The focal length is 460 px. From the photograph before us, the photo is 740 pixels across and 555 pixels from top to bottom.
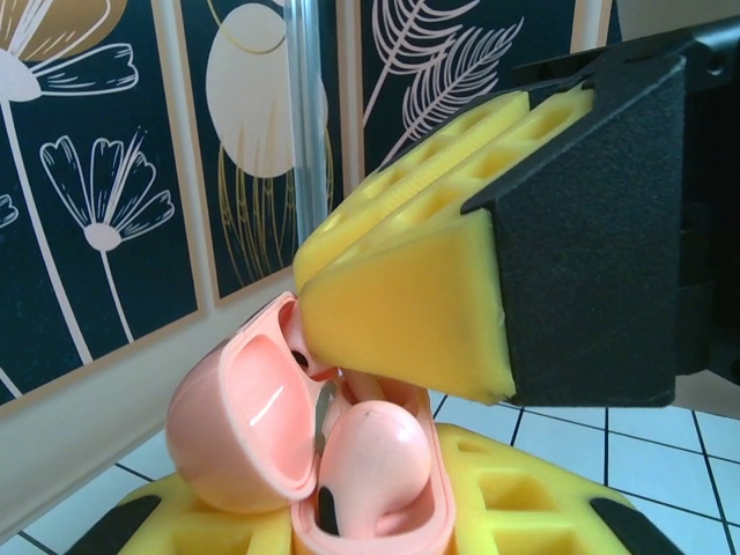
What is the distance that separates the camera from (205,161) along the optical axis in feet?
2.038

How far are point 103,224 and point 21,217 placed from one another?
0.082m

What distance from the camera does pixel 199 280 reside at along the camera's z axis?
2.105 ft

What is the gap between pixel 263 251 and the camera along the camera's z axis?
75.8 cm

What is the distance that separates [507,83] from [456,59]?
83 mm

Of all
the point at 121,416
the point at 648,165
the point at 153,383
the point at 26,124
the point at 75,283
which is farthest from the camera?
the point at 153,383

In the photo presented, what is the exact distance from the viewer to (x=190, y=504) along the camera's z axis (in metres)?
0.064

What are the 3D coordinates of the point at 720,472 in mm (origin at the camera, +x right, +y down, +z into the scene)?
(380, 207, 487)

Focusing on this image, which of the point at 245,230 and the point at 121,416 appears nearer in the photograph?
the point at 121,416

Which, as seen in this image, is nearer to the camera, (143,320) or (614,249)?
(614,249)

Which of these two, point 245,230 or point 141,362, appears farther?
point 245,230

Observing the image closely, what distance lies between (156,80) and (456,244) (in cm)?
58.8

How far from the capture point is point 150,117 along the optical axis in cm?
53.8

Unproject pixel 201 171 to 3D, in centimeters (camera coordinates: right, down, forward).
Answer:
(-22.5, -14.7, 61.7)

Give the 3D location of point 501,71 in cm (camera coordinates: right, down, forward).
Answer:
(18.8, -29.4, 64.0)

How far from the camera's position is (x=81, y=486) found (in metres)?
0.490

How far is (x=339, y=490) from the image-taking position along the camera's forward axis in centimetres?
6.0

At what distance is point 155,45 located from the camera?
530 millimetres

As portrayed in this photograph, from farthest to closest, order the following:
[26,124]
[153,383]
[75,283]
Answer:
1. [153,383]
2. [75,283]
3. [26,124]

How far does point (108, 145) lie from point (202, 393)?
53.8 centimetres

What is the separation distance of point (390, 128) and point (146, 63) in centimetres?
36.4

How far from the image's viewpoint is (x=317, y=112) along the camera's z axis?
77.2 centimetres

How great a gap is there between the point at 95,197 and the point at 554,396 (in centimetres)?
54.0
